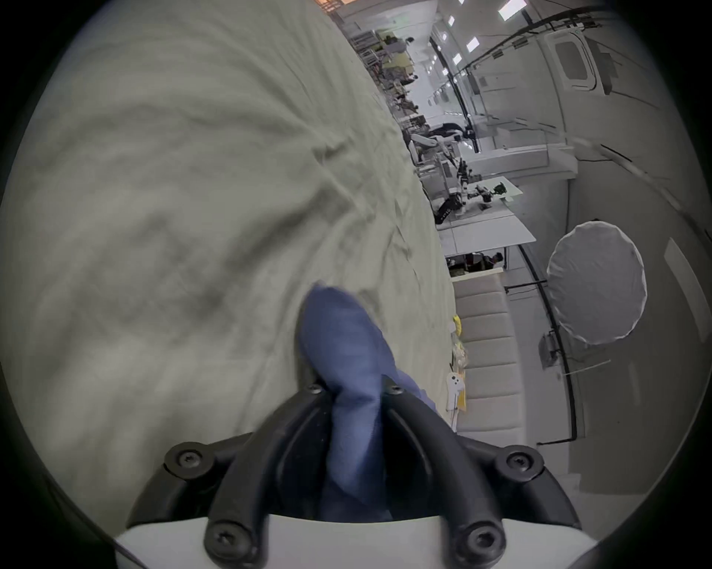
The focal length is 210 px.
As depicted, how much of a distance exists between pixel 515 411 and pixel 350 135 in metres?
1.19

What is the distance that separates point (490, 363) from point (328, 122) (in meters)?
1.23

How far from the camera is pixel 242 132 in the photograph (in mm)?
90

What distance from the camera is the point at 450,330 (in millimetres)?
816

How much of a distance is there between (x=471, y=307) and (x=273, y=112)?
58.24 inches

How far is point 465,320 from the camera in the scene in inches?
49.06

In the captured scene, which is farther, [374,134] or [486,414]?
[486,414]

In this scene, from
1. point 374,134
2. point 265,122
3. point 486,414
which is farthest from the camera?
point 486,414

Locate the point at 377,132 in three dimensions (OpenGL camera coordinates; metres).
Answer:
(0.046, 0.327, -0.374)

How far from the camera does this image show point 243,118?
89mm

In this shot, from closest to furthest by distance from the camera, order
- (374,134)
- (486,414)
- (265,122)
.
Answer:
(265,122) → (374,134) → (486,414)

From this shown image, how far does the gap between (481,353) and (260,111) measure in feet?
4.26

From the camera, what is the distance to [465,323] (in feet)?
4.02

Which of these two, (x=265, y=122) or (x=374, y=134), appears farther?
(x=374, y=134)

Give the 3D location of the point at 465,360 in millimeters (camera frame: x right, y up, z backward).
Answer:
(603, -416, -1022)

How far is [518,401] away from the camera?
0.72 m

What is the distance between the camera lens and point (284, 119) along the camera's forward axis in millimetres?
122

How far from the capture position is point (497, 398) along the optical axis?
792 mm

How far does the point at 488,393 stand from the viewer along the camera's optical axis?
2.738 feet

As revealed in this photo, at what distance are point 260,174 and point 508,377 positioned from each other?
123.5cm

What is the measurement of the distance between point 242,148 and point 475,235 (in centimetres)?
307.4

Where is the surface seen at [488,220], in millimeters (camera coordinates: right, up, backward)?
(1835, 905, -2468)
